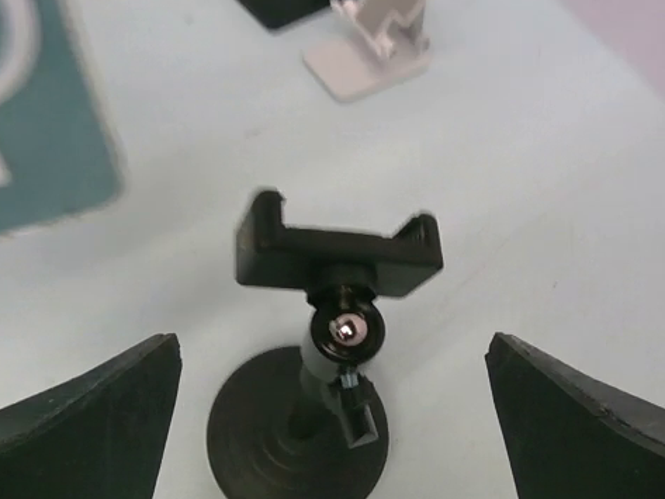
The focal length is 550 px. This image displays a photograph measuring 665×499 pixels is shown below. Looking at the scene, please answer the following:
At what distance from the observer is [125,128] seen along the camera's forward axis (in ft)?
1.45

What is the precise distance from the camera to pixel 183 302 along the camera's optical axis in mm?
377

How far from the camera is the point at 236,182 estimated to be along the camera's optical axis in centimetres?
43.3

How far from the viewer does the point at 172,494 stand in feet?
1.04

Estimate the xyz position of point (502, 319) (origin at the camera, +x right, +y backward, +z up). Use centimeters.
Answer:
(12.7, -40.8, -5.3)

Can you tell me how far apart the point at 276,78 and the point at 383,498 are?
0.35 m

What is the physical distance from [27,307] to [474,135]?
381 mm

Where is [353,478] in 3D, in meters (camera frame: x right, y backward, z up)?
(0.013, -0.327, -0.140)

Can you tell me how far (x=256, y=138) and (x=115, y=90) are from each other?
12.3cm

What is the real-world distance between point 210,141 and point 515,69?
308 mm

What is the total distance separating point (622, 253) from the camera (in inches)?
17.91

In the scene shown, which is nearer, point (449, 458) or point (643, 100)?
point (449, 458)

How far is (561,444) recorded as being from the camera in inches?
3.89

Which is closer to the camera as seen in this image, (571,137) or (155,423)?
(155,423)

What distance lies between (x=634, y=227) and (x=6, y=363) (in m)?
0.49

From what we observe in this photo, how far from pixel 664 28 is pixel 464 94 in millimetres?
204

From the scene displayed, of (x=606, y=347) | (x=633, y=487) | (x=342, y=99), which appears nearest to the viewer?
(x=633, y=487)

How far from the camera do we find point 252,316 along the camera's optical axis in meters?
0.38

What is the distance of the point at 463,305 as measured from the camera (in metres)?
0.41

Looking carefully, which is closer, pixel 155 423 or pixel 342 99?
pixel 155 423

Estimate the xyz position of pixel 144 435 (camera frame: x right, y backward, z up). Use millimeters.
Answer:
(-42, -121, -42)

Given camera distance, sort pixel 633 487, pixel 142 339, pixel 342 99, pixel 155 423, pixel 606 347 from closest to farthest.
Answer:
1. pixel 633 487
2. pixel 155 423
3. pixel 142 339
4. pixel 606 347
5. pixel 342 99

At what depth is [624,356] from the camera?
0.41m
